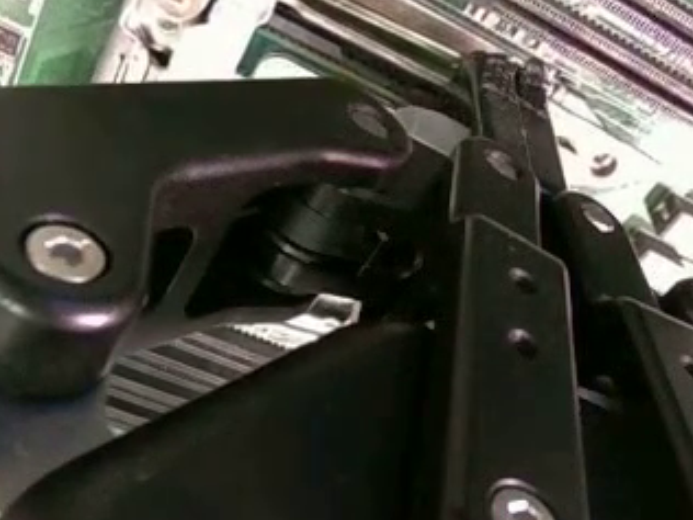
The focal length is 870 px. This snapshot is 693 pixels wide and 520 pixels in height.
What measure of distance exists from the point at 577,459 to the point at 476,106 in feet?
0.260

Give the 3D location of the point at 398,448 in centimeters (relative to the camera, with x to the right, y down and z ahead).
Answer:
(0.5, 1.7, 7.8)

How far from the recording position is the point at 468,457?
7.1 cm

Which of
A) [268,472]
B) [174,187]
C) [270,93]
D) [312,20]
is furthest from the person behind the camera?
[312,20]

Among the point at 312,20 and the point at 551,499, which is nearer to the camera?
the point at 551,499

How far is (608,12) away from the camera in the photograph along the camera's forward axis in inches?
5.63

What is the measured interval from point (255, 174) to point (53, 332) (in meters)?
0.036

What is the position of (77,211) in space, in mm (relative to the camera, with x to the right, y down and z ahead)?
(-24, -4, 81)

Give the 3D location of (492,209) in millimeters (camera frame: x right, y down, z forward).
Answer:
(19, -7, 113)

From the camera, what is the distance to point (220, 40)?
143mm

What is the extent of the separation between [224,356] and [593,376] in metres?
0.117

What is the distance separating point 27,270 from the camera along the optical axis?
7.3 centimetres

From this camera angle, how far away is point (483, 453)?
0.071m

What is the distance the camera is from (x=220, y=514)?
0.065 m

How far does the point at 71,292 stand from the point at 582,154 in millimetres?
111

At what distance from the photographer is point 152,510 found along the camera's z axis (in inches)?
2.49

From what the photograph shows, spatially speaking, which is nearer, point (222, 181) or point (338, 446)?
point (338, 446)

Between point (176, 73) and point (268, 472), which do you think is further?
point (176, 73)

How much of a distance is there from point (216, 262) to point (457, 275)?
3.5 cm

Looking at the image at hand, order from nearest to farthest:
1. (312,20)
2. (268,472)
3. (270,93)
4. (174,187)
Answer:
1. (268,472)
2. (174,187)
3. (270,93)
4. (312,20)

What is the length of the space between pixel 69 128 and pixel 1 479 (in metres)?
0.036

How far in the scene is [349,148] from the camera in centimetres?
11.1

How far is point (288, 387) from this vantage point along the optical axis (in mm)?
79
